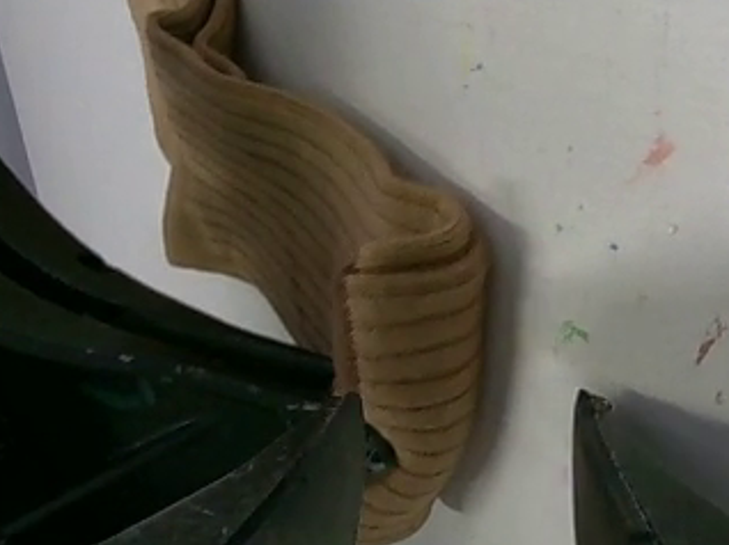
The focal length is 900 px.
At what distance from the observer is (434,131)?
0.564 ft

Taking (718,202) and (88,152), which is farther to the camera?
(88,152)

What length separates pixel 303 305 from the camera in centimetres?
22.8

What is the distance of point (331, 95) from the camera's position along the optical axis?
208 millimetres

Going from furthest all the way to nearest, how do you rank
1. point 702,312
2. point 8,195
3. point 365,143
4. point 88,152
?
point 88,152 → point 8,195 → point 365,143 → point 702,312

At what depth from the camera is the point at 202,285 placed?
0.35 meters

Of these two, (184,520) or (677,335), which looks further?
(677,335)

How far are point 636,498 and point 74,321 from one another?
0.428 ft

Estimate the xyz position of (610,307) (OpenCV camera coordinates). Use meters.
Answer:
(0.039, 0.006, 0.137)

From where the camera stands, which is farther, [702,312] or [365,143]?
[365,143]

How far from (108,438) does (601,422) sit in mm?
110

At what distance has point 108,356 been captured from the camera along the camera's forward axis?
184 millimetres

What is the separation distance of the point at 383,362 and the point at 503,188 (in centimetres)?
3.8

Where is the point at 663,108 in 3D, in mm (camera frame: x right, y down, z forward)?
(40, -22, 117)

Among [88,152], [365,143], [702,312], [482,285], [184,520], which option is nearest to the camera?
[184,520]

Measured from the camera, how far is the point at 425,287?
0.16 meters

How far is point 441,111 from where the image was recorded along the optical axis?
6.60 inches

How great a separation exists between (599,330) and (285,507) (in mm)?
64

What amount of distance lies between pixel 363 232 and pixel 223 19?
7.9 cm

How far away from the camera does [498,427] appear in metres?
0.18

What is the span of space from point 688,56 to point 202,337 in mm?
119

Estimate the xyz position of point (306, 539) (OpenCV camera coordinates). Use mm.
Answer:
(-7, 33, 110)

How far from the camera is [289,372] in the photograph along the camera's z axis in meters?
0.19
